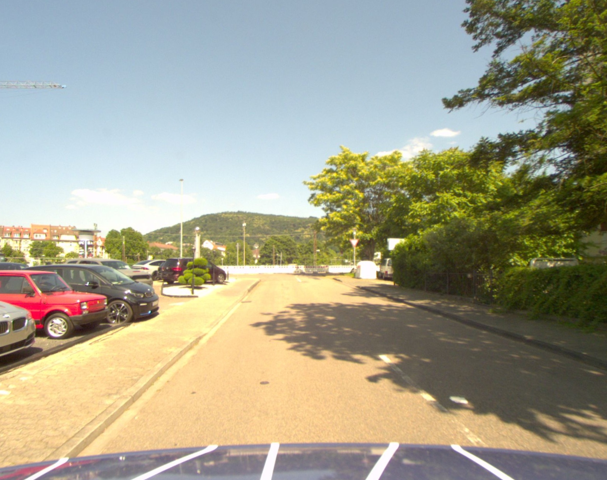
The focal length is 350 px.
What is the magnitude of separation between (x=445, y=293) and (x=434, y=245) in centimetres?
280

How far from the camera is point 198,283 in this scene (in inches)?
699

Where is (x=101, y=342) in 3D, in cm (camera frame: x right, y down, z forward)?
(-424, 213, 687)

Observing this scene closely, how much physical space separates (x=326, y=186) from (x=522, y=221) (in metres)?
31.3

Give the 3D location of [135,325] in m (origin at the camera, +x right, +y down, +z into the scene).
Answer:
(-4.72, 2.39, 9.32)

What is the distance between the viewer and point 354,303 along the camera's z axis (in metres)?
14.0

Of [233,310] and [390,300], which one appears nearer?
[233,310]

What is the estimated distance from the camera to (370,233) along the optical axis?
125 ft

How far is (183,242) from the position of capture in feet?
117

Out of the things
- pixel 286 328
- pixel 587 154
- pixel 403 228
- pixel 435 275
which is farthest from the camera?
pixel 403 228

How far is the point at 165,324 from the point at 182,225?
27.9 m

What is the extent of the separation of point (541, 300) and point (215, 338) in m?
8.41

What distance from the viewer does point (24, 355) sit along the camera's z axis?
191 inches

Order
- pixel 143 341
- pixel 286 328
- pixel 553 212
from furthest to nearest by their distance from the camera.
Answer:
pixel 553 212
pixel 286 328
pixel 143 341

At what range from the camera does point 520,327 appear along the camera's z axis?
356 inches

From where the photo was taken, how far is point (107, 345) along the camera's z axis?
6.74 metres

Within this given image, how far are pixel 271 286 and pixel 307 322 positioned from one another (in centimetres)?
1430

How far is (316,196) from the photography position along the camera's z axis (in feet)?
135

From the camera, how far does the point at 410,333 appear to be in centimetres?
833

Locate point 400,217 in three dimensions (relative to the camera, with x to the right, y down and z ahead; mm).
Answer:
(8189, -1862, 31298)

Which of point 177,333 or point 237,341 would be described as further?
point 177,333

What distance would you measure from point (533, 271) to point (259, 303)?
31.6 ft
